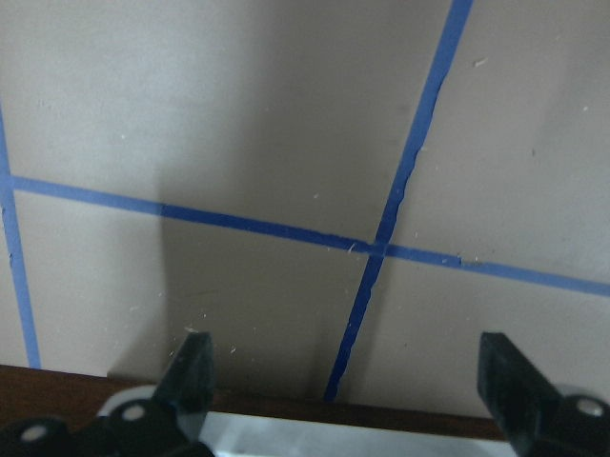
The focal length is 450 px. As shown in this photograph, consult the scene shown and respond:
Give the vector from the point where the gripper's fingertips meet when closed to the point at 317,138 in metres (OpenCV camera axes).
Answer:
(-0.009, -0.090, 0.097)

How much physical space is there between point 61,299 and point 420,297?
257 millimetres

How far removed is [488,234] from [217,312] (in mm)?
194

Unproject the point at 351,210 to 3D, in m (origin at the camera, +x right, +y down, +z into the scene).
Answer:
(0.024, -0.010, 0.278)

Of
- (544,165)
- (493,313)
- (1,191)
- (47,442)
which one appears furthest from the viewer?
(493,313)

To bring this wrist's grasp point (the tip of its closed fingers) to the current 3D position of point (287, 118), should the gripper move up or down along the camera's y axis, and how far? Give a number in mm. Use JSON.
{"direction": "up", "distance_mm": 100}

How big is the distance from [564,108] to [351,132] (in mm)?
117

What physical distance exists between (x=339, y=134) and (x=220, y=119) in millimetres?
68

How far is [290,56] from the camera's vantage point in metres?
0.234

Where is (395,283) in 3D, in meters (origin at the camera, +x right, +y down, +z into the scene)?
(0.056, 0.038, 0.305)

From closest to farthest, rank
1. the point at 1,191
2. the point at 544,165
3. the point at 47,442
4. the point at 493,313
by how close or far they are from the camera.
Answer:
the point at 47,442 → the point at 544,165 → the point at 1,191 → the point at 493,313

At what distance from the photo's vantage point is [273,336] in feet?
1.092

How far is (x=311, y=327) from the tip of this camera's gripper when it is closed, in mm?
172

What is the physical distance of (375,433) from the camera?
30.6 centimetres

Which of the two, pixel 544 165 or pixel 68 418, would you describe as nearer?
pixel 544 165

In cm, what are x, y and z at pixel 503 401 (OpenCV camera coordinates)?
(5.3, 4.8, 12.3)

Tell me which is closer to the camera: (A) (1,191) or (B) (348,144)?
(B) (348,144)

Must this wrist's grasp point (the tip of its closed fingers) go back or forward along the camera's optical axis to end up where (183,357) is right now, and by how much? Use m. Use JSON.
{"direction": "back", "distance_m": 0.033}

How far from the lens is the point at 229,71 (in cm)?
23.9

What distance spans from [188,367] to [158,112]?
0.574 ft

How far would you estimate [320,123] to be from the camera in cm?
25.2

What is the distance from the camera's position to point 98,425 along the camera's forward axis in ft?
0.309

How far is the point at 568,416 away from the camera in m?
0.094

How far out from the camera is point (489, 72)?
235mm

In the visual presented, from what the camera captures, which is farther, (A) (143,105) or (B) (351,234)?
(B) (351,234)

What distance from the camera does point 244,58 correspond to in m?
0.236

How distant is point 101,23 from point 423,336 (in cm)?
28.4
